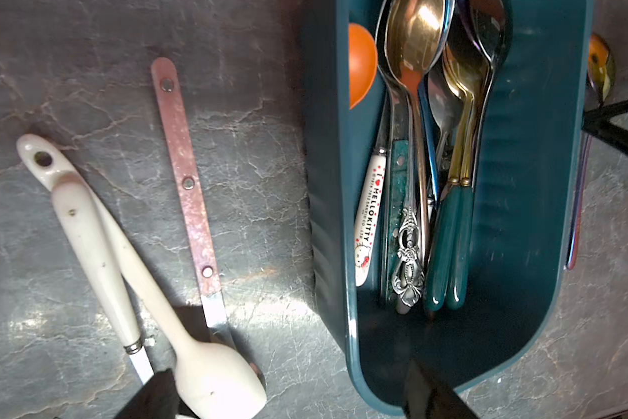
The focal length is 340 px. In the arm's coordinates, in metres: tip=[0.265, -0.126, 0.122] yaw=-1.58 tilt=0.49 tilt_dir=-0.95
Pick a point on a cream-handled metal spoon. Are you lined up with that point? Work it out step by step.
Cream-handled metal spoon: at (93, 234)
Where the gripper would land: (217, 254)
Gap right in the picture: about -0.058 m
Gap up in the picture: about 0.022 m
Picture right, in the arm's axes = (cos(yaw), sin(yaw)) = (cos(-1.58), sin(-1.58)) = (-0.009, -1.000)
Picture up, in the arm's axes = (-sin(yaw), cos(yaw)) = (1.000, -0.009)
Move = gap right * picture right + gap up * picture up = -0.058 * (-0.009, -1.000) + 0.022 * (1.000, -0.009) = (0.023, 0.058) m
New position = tip + move = (0.265, -0.126) + (0.023, 0.058) = (0.288, -0.068) m
Length of the move = sqrt(0.023^2 + 0.058^2) = 0.062 m
Lined up (within 0.02 m)? 0.062 >= 0.02, so no
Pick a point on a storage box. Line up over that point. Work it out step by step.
Storage box: at (544, 156)
Where the gripper would land: (217, 254)
Gap right in the picture: about 0.201 m
Gap up in the picture: about 0.048 m
Picture right, in the arm's axes = (cos(yaw), sin(yaw)) = (cos(-1.58), sin(-1.58)) = (-0.009, -1.000)
Picture up, in the arm's axes = (-sin(yaw), cos(yaw)) = (1.000, -0.009)
Move = gap right * picture right + gap up * picture up = 0.201 * (-0.009, -1.000) + 0.048 * (1.000, -0.009) = (0.046, -0.201) m
New position = tip + move = (0.265, -0.126) + (0.046, -0.201) = (0.311, -0.327) m
Length of the move = sqrt(0.046^2 + (-0.201)^2) = 0.206 m
Lined up before moving (within 0.02 m)? 0.206 >= 0.02, so no
